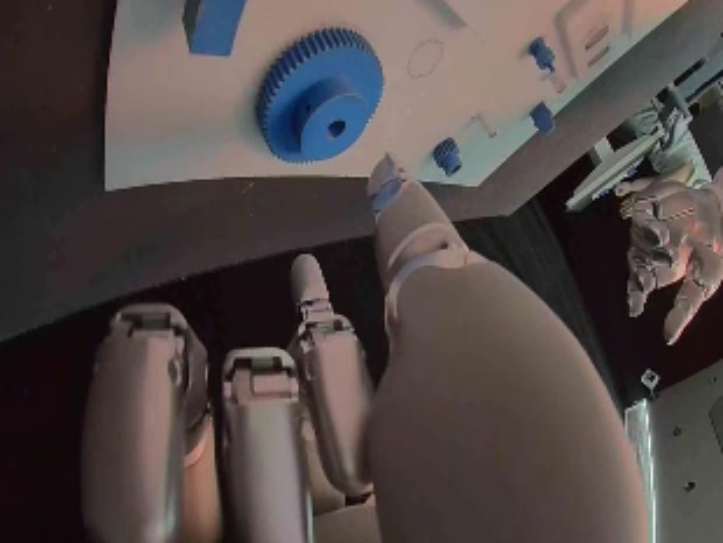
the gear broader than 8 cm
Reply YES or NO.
NO
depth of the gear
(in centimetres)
It's about 11.2 cm away.
